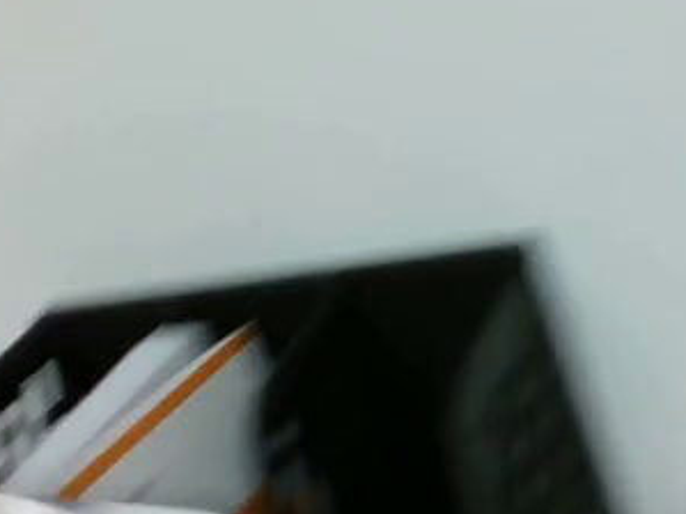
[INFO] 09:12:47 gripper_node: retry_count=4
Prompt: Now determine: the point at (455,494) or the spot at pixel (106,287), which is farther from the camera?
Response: the spot at pixel (106,287)

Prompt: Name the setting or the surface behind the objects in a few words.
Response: A plain, pale, whitish surface

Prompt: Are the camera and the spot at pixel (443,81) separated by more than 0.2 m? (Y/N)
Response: Y

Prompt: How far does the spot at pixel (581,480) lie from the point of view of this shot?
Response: 0.523 m

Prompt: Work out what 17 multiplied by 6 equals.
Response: 102

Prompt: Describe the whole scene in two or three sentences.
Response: A blurry, tilted view shows a dark, black box-like shape against a plain pale background. On its left side are white, flat-looking items, one with an orange stripe along it. The right side of the dark shape is mostly in shadow.

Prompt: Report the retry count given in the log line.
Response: The retry count is 4.

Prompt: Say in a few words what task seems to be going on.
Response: Unclear; possibly handling items in a black holder

